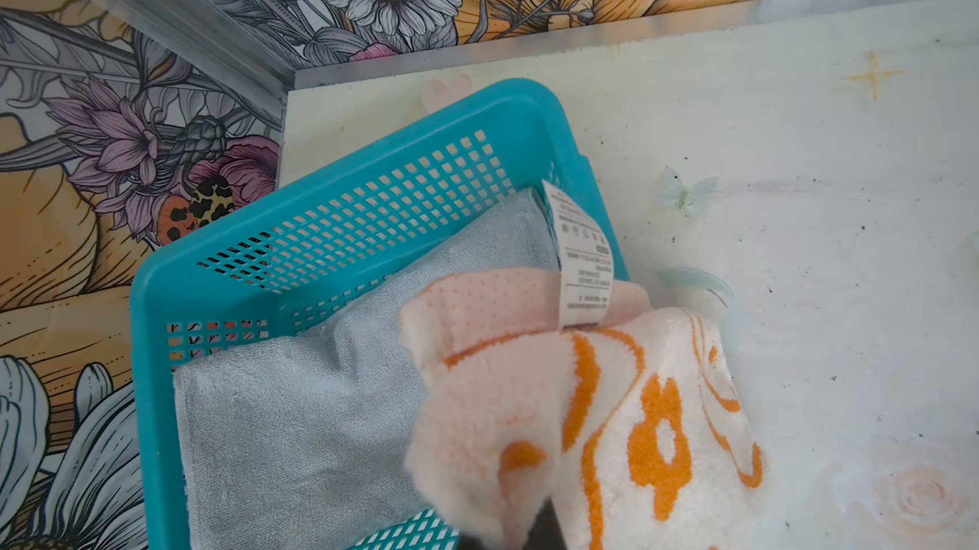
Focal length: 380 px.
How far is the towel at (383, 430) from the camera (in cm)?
31.2
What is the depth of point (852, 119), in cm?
27.5
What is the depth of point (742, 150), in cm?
29.2
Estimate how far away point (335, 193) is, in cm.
26.9
